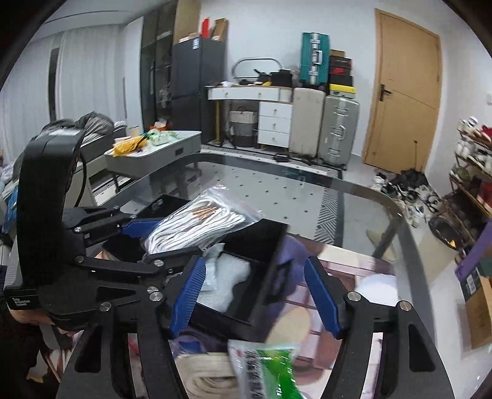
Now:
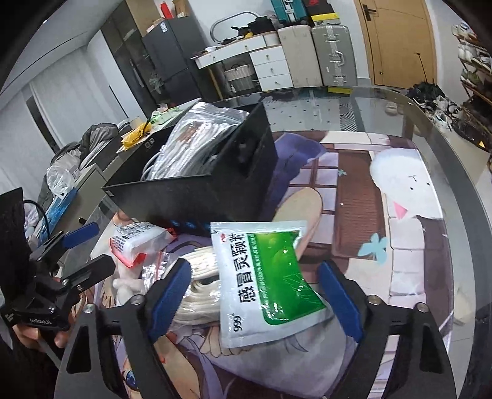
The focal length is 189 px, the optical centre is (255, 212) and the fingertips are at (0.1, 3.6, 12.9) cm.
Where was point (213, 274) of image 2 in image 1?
[225, 375]
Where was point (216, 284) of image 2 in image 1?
[229, 385]
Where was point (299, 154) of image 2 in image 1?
[299, 268]
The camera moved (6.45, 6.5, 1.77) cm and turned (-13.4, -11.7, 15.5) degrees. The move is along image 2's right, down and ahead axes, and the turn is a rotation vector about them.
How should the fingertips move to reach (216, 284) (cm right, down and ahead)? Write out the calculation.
In image 1: (229, 385)
Lens distortion: too large to triangulate
Depth ≈ 11.3 cm
Right of the camera ≈ -2.5 cm
Down from the camera ≈ 4.6 cm
Offset = (right, down, depth) - fingertips = (-2.5, 4.6, 11.3) - (0.1, 3.6, 12.9) = (-2.6, 1.0, -1.6) cm
If I closed now, would that point be between the fingertips? maybe
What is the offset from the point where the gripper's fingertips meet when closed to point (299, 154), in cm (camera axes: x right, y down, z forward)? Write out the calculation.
In image 1: (299, 268)
Lens distortion: too large to triangulate
Depth ≈ 21.7 cm
Right of the camera ≈ 5.3 cm
Down from the camera ≈ -7.1 cm
Offset = (right, down, depth) - fingertips = (5.3, -7.1, 21.7) - (0.1, 3.6, 12.9) = (5.2, -10.7, 8.8) cm
If I closed now, would that point be between the fingertips? no
